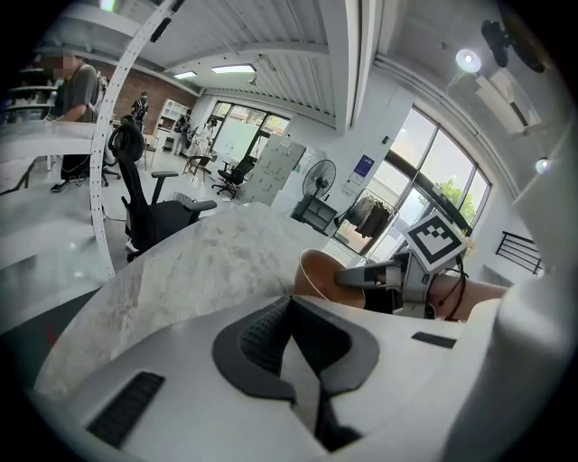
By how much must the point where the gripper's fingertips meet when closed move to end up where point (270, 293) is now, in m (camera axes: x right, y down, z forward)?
(-0.033, 0.033, 0.065)

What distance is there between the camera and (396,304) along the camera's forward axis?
0.145 metres

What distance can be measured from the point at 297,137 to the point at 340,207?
2.010m

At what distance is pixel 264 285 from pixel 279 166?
306.3cm

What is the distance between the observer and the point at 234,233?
0.811 feet

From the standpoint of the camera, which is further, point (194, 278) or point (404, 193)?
point (404, 193)

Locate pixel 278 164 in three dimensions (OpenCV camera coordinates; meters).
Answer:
(-0.233, -1.466, 2.846)

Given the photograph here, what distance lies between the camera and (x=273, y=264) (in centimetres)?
23.1

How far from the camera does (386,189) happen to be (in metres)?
2.844

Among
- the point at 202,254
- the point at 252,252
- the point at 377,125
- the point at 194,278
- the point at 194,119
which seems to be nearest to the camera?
the point at 194,278

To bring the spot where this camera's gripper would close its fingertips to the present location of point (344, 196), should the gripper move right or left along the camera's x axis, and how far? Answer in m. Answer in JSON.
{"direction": "right", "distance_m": 1.263}

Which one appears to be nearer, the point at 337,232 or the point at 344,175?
the point at 344,175

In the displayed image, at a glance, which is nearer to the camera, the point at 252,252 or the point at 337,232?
the point at 252,252

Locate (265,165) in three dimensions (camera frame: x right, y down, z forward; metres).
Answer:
(-0.531, -1.500, 2.939)

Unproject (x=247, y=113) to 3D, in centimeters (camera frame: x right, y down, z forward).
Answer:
(-133.7, -374.2, 344.5)

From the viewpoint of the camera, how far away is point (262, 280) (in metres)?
0.188

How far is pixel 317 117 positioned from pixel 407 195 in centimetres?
289.1

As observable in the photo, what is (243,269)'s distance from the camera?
0.612 ft

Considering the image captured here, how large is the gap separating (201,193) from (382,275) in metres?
3.243

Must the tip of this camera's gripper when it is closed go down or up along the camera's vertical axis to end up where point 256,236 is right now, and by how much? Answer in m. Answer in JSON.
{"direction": "up", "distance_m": 0.040}

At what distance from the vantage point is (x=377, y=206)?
2.607 m

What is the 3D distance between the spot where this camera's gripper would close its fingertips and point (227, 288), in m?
0.091

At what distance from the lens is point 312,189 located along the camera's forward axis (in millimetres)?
2727

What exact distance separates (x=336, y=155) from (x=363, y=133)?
2.777ft

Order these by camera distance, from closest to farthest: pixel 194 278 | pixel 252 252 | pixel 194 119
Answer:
pixel 194 278 < pixel 252 252 < pixel 194 119

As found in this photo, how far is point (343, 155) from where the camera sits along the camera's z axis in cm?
276.0

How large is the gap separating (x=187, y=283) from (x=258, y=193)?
319.9 centimetres
